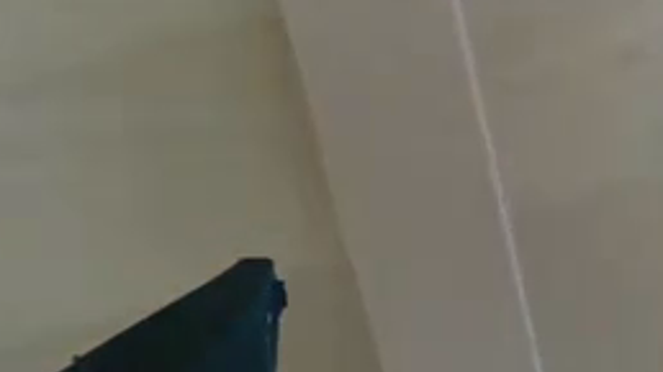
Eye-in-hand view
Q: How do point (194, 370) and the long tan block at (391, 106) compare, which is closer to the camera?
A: point (194, 370)
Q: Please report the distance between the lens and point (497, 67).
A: 15.9cm
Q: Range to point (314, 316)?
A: 16.9cm
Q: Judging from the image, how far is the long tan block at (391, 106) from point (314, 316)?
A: 4.5cm
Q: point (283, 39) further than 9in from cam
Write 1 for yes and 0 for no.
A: 0
